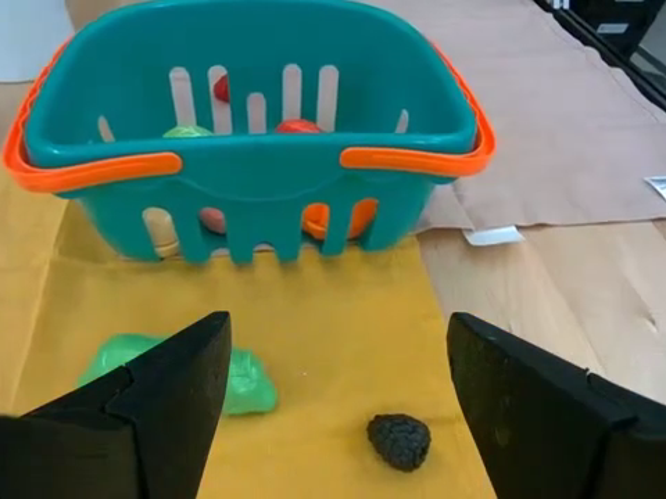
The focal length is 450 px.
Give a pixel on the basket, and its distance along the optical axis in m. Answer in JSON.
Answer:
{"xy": [410, 157], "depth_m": 0.193}

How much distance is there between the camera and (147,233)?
0.738ft

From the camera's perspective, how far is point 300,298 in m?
0.251

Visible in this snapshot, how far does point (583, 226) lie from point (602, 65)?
0.257 m

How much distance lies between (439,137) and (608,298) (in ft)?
0.562

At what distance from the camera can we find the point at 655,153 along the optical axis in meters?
0.391

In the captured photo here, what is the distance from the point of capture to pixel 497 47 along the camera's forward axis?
504 mm

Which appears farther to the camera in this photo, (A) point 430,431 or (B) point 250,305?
(B) point 250,305

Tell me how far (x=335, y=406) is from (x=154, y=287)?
0.388 ft

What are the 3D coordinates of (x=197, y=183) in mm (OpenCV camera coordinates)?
(-58, -28, 190)

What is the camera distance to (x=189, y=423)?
2.97 inches

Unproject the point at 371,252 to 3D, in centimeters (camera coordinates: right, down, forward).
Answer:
(2.2, 0.2, 27.5)

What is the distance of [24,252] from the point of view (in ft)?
0.831

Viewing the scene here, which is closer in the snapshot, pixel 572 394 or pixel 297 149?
pixel 572 394

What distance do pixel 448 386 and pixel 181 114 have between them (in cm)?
25.5

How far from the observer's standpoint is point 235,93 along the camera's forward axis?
1.047ft

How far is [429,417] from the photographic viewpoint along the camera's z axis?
21.8 cm

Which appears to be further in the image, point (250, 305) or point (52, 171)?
point (250, 305)
